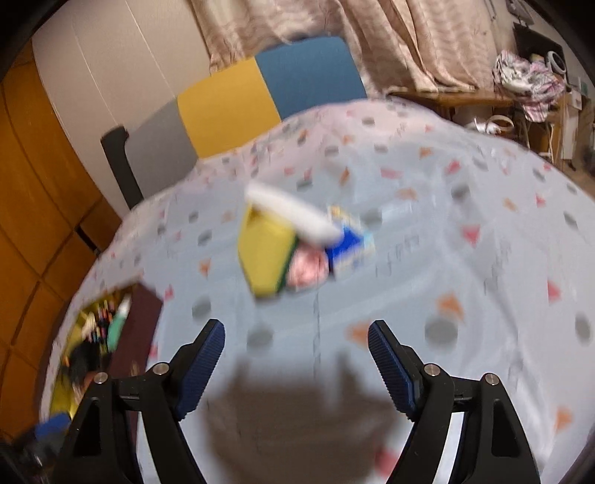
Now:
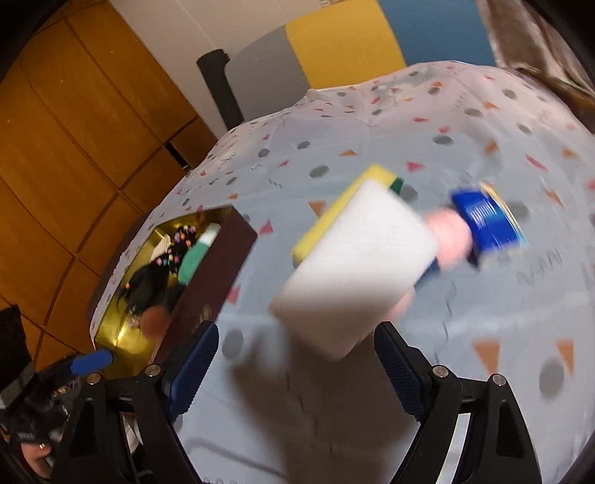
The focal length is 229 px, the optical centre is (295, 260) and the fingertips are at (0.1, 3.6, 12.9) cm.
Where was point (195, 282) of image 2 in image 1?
[120, 346]
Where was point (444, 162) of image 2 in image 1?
[306, 202]
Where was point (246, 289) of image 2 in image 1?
[162, 344]
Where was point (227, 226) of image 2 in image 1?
[138, 298]
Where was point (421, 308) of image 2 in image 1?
[288, 321]
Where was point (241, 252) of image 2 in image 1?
[152, 317]
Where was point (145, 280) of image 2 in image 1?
[80, 355]
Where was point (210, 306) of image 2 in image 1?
[137, 362]
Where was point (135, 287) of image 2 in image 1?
[73, 362]
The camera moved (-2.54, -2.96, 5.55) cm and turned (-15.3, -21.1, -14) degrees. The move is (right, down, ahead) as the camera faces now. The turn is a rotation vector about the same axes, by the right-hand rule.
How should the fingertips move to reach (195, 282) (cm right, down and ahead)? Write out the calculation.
Same point in image 1: (120, 346)
Lens distortion: too large to triangulate
Depth by eye: about 21.3 cm
Right of the camera: about -10.0 cm
Down from the camera: about 2.2 cm
Offset = (right, down, depth) - fingertips = (-10.0, 2.2, 21.3) - (0.1, 3.6, 12.9) = (-10.1, -1.4, 8.4) cm
If I closed now, would that point be between the fingertips? no
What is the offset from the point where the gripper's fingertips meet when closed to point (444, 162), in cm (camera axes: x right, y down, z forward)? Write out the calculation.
Same point in image 1: (306, 202)
Lens distortion: too large to triangulate
Depth by eye: about 22.4 cm
Right of the camera: about 18.8 cm
Down from the camera: about -12.2 cm
Offset = (right, down, depth) - fingertips = (18.8, -12.2, 22.4) - (0.1, 3.6, 12.9) = (18.7, -15.8, 9.5) cm
If I closed now, would that point be between the fingertips? no
